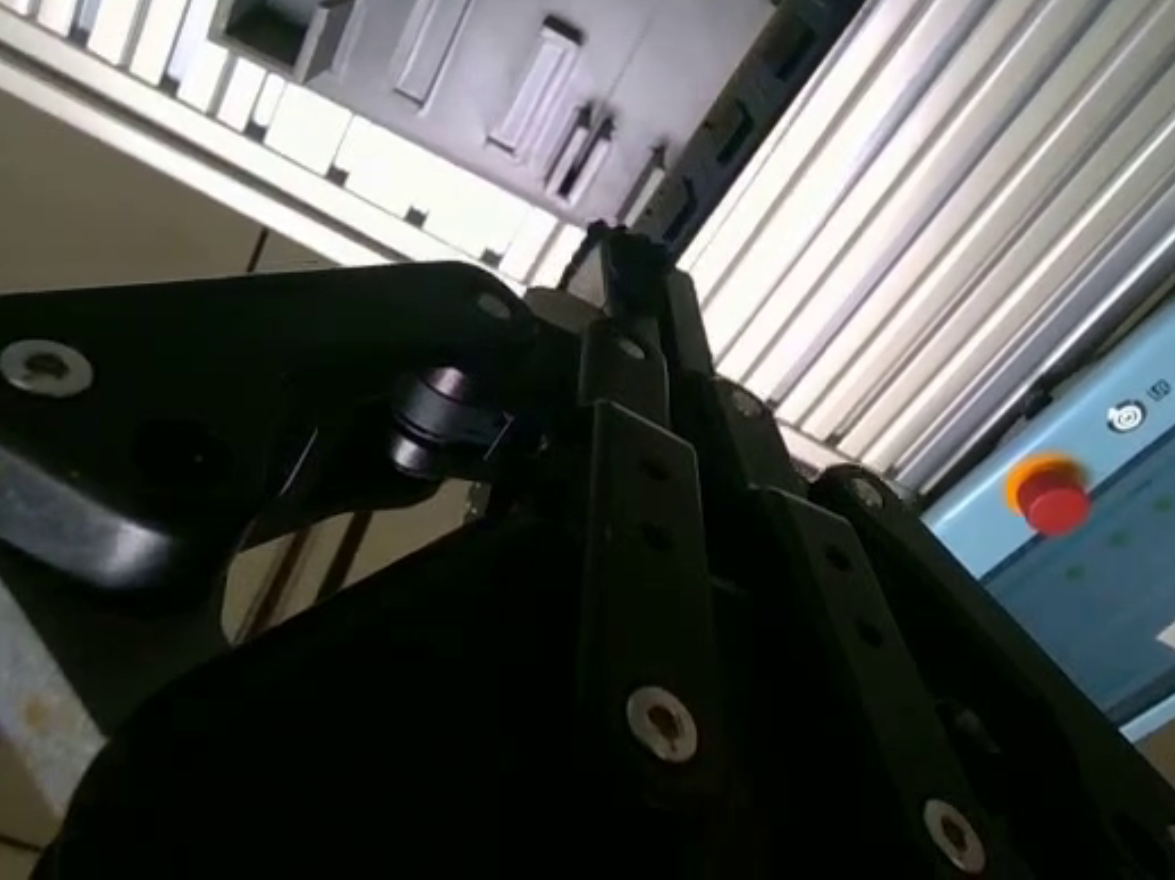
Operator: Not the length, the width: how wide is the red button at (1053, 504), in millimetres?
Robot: 28 mm
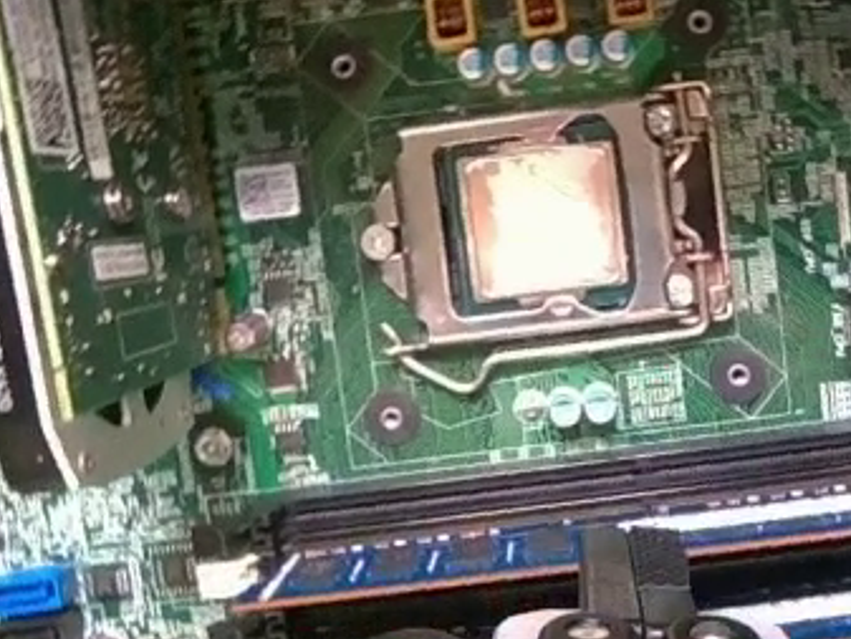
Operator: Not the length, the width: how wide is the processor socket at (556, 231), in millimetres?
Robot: 51 mm
